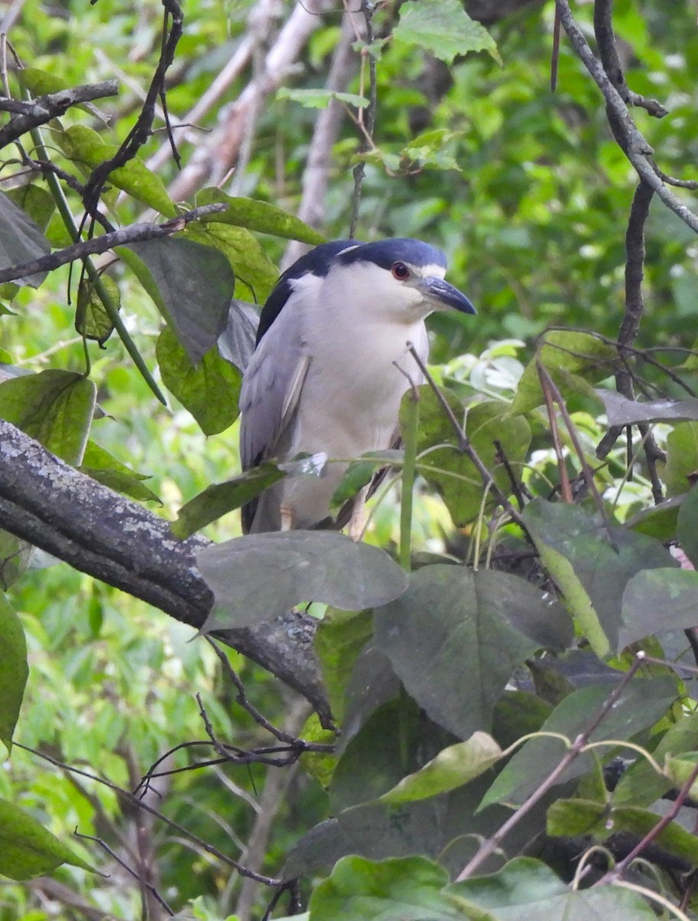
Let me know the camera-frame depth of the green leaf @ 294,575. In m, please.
It's roughly 1.647 m from the lens.
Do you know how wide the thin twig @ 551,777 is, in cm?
I'd put it at 0.9 cm.
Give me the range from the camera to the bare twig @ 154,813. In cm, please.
The bare twig @ 154,813 sits about 204.1 cm away.
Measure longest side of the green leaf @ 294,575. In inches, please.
I'd guess 7.2 in.
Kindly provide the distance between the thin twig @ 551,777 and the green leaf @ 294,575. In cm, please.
Around 30.7 cm, point to point.
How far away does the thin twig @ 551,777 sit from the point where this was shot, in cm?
That's 152.6 cm.
